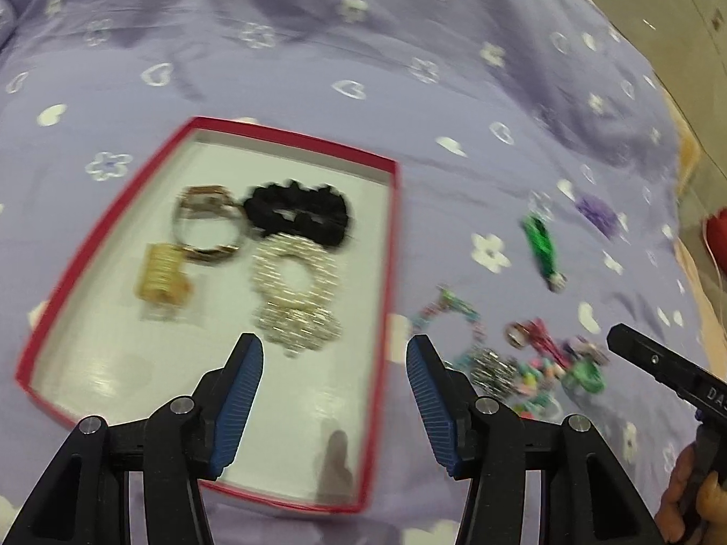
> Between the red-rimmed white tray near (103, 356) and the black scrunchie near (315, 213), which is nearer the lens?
the red-rimmed white tray
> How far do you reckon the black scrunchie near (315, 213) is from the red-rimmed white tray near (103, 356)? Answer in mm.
about 188 millimeters
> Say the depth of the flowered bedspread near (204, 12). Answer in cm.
about 31.9 centimeters
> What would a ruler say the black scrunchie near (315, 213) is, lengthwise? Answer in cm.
about 8.3 centimeters
